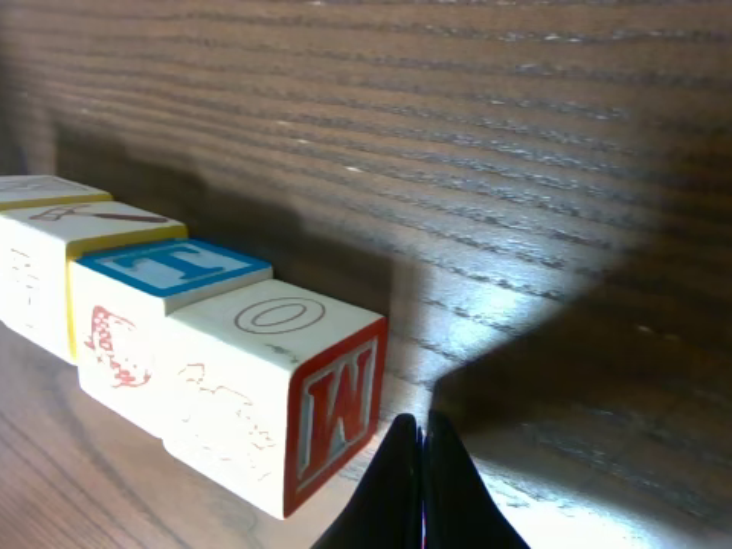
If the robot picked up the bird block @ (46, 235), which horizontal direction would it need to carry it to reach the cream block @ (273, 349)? right
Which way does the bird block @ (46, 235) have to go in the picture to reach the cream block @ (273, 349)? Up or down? down
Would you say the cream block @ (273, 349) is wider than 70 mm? no
